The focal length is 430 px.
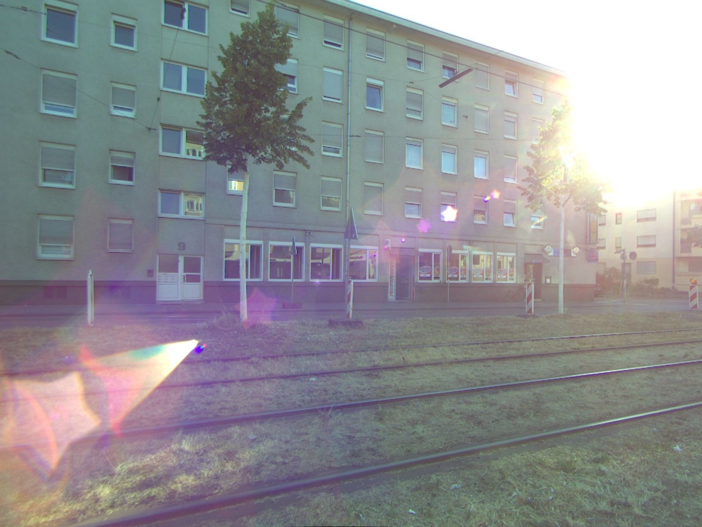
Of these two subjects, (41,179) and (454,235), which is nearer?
(41,179)

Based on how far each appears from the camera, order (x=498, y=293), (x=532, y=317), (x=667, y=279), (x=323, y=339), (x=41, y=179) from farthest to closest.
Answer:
(x=667, y=279), (x=498, y=293), (x=41, y=179), (x=532, y=317), (x=323, y=339)

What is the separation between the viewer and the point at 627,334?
34.8ft

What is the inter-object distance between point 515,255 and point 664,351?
804 inches

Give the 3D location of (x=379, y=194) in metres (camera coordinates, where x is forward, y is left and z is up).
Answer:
(23.58, -1.54, 3.62)

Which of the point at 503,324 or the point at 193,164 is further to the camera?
the point at 193,164

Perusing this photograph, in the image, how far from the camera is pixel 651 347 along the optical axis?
902 centimetres

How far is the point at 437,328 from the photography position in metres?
11.0

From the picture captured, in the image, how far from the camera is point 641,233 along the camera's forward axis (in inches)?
1922

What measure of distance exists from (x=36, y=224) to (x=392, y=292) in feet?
54.6

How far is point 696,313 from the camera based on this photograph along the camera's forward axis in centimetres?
1617

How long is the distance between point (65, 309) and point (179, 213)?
615cm

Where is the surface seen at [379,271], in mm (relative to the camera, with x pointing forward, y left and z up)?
(23444, -1541, -408)

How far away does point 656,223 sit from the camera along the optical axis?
156 ft

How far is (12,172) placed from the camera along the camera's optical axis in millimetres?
16058

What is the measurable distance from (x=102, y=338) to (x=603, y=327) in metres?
12.4

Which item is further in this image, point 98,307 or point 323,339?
point 98,307

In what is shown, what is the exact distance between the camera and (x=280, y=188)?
2387 centimetres

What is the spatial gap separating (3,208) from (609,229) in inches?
2237

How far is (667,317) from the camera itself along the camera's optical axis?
49.3 feet

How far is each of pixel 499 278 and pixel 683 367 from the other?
21273mm

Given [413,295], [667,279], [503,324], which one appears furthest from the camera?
[667,279]

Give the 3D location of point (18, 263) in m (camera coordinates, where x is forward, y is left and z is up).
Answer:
(16.13, 12.60, 0.01)
